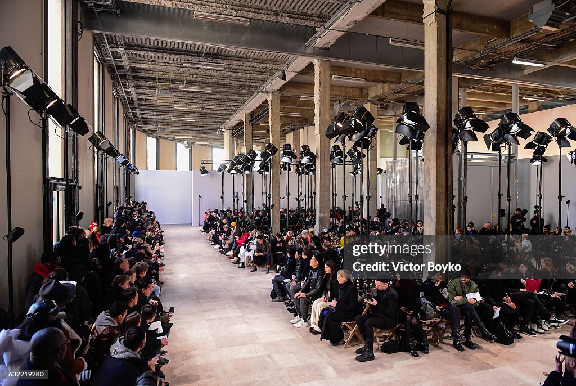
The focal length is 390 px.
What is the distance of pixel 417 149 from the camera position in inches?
247

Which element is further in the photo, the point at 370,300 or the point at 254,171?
the point at 254,171

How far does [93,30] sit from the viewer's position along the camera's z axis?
307 inches

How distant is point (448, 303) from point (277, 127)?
10044 millimetres

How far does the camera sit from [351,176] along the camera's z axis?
2003 centimetres

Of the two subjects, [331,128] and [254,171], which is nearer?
[331,128]

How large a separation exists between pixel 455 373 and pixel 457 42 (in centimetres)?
936

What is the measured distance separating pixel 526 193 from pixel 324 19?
1063 centimetres

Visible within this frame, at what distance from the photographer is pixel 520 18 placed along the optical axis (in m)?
8.82

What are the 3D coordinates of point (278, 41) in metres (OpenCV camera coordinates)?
(-0.22, -3.52, 9.06)

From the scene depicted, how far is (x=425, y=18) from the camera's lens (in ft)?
20.9

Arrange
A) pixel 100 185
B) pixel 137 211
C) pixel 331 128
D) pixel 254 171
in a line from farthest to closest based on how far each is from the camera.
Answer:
pixel 254 171
pixel 137 211
pixel 100 185
pixel 331 128

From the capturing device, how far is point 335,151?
1099cm

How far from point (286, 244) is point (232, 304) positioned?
11.0 feet

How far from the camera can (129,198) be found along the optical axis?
16531 mm

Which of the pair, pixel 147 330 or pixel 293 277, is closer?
pixel 147 330

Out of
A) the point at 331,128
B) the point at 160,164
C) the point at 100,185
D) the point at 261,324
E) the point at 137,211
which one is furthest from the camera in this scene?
the point at 160,164

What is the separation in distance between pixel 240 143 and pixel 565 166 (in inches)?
861

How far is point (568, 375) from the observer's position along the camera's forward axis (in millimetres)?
2654

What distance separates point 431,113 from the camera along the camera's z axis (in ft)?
20.4

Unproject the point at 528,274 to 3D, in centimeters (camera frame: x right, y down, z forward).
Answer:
(375, 128, 606)

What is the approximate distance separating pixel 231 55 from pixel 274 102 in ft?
12.1

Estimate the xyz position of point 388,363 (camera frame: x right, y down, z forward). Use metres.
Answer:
(1.14, 1.93, 4.39)
